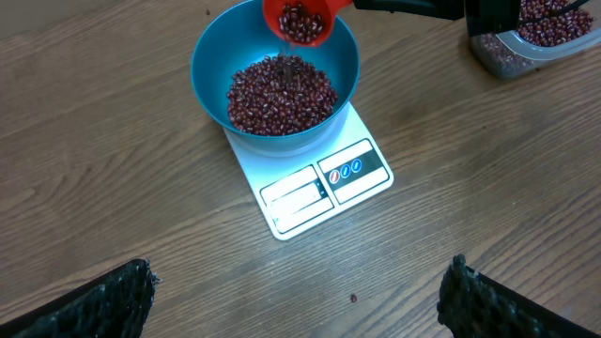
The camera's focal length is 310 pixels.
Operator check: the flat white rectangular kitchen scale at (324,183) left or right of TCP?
right
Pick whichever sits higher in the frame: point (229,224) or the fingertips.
point (229,224)
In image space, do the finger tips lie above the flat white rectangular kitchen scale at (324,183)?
no
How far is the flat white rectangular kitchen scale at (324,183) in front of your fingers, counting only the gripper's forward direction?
about 23.4 cm
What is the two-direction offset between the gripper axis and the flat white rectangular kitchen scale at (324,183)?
right: 2.6 cm, down: 9.4 cm
